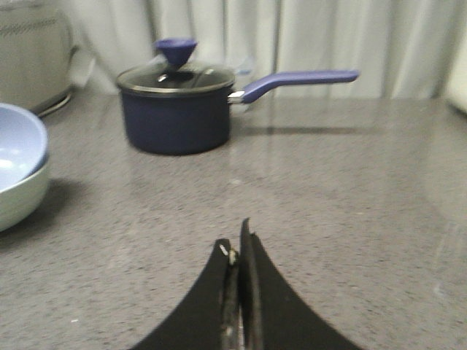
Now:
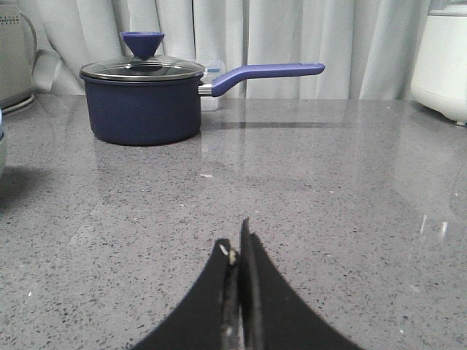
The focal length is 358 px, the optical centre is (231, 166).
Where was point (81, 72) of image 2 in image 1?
[117, 82]
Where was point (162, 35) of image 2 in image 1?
[195, 44]
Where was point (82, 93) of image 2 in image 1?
[116, 92]
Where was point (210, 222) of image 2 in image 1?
hidden
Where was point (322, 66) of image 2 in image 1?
[355, 74]
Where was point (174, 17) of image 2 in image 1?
[205, 14]
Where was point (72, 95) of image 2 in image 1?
[106, 95]
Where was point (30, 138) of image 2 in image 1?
[69, 144]
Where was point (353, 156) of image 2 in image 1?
[384, 170]
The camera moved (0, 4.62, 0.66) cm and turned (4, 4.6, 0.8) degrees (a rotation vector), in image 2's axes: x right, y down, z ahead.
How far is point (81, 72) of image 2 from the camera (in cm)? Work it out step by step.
Same point in image 1: (117, 82)
Lens distortion: small
Corrected for the turn = (117, 82) rotated by (-4, -4.6, -0.8) degrees = (85, 108)
Disparity in y = 108 - 72 = 36 px
Pixels from centre = 108 - 166 = -58 px
Depth = (focal length × move down - pixels from centre × move ahead) / disparity = (358 × 4.62 - (-58) × 0.66) / 36 = (1653.96 - (-38.28)) / 36 = 1692.24 / 36 = 47.0 cm
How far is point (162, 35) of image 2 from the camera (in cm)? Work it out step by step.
Same point in image 1: (195, 44)
Lens distortion: small
Corrected for the turn = (195, 44) rotated by (-4, -4.6, -0.8) degrees = (165, 71)
Disparity in y = 71 - 35 = 36 px
Pixels from centre = 71 - 166 = -95 px
Depth = (focal length × move down - pixels from centre × move ahead) / disparity = (358 × 4.62 - (-95) × 0.66) / 36 = (1653.96 - (-62.7)) / 36 = 1716.66 / 36 = 47.7 cm
